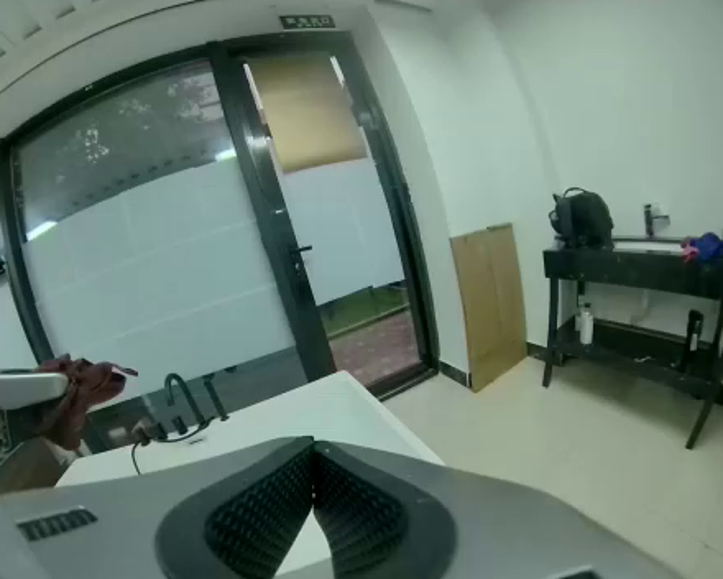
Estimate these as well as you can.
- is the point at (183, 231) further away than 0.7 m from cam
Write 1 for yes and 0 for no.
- 1
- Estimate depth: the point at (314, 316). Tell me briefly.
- About 1.427 m.
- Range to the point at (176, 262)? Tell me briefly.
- Its depth is about 1.130 m.
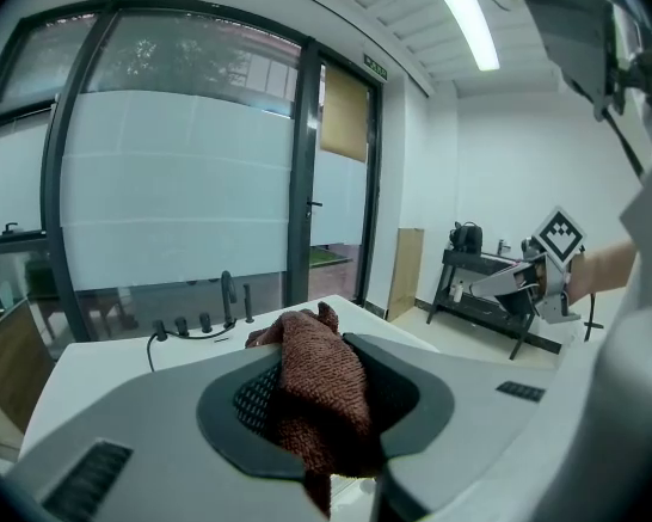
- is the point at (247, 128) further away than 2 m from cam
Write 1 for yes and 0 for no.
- 0
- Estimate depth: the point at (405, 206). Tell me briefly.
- About 1.609 m.
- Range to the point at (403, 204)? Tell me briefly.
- Its depth is about 1.586 m.
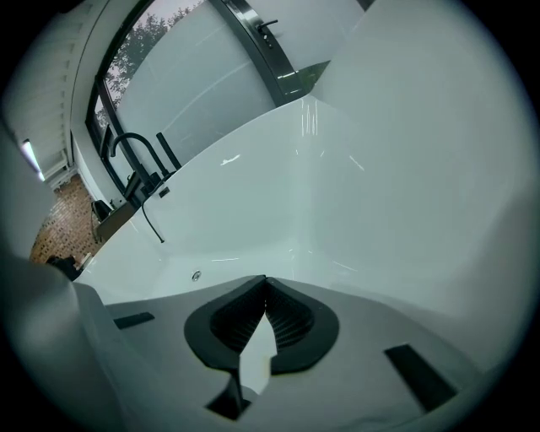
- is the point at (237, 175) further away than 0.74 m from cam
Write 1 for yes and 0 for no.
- 0
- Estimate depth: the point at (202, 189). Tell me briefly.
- About 0.445 m.
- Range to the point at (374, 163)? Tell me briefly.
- Its depth is about 0.249 m.
